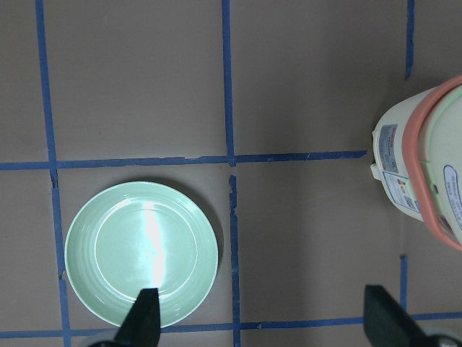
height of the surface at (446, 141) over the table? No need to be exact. 170 millimeters
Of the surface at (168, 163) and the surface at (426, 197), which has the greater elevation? the surface at (426, 197)
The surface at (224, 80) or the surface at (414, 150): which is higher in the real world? the surface at (414, 150)
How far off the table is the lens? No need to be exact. 463 millimeters
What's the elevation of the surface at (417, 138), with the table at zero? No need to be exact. 136 millimeters
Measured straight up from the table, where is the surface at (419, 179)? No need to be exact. 147 millimeters
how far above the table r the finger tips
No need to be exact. 310 millimeters
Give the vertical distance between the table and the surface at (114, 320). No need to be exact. 17 millimeters
